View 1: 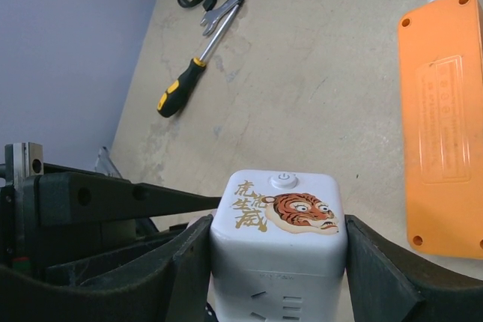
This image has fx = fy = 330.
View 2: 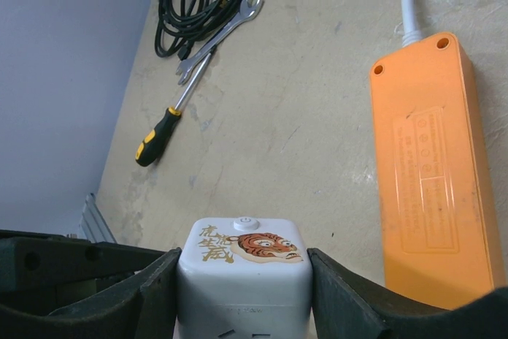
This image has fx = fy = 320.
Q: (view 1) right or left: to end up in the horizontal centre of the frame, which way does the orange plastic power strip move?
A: left
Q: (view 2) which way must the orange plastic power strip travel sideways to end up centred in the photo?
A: left
